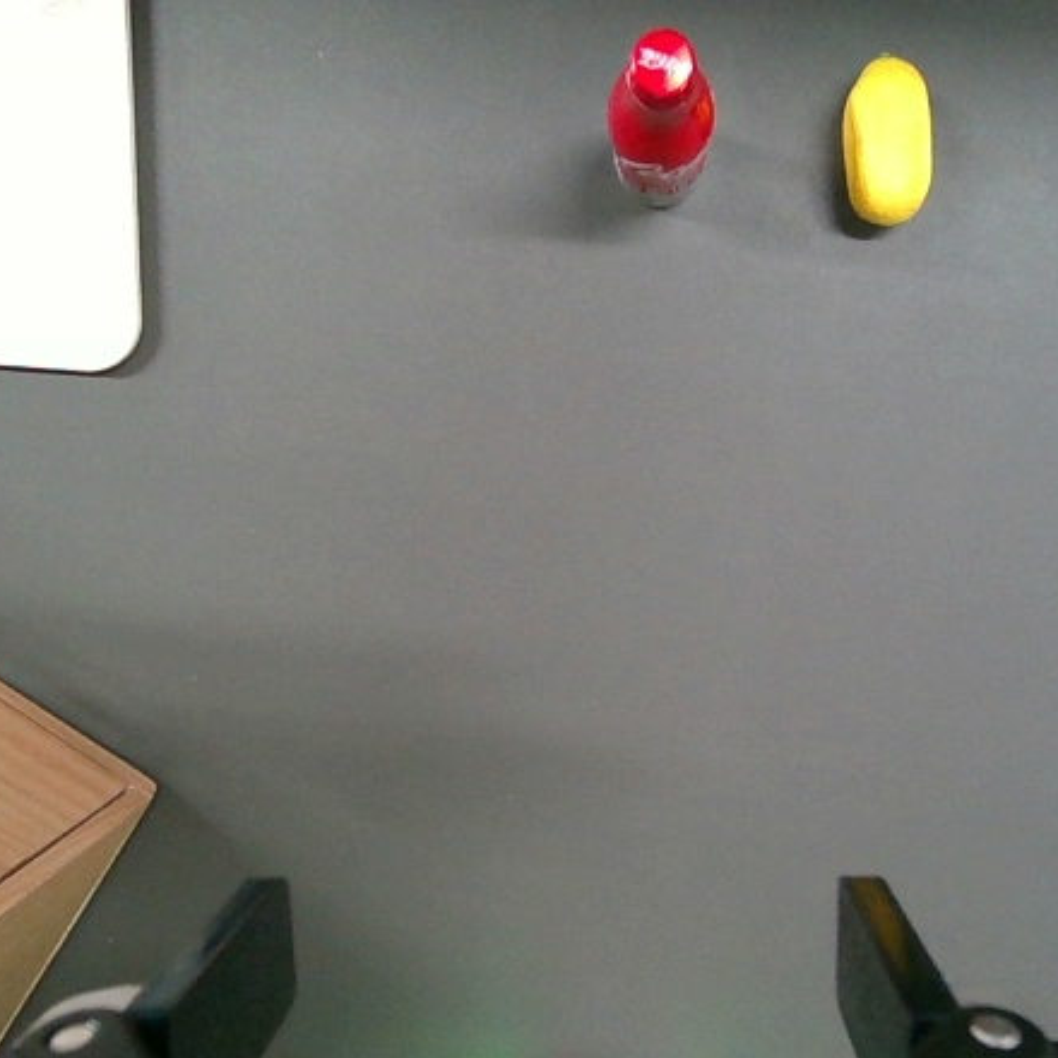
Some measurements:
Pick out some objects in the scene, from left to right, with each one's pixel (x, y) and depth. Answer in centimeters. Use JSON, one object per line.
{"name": "red bottle", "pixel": [662, 104], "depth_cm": 38.8}
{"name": "yellow oblong object", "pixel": [886, 123], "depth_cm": 49.8}

